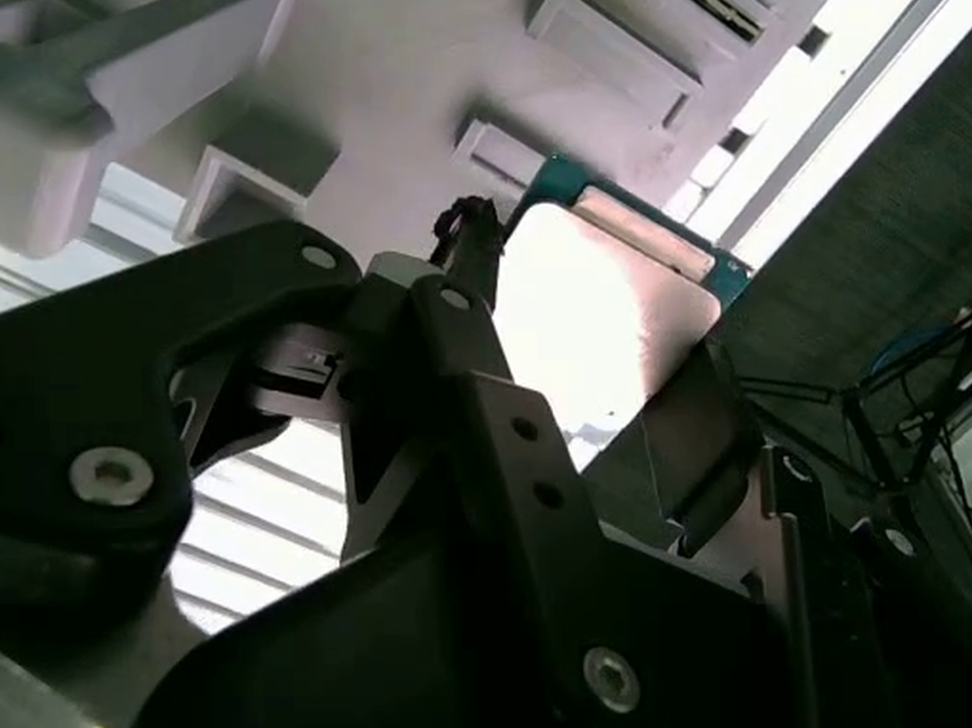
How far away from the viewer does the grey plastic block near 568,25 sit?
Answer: 23 centimeters, roughly.
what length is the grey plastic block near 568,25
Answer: It's about 6 centimeters long.
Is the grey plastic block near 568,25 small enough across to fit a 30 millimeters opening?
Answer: yes
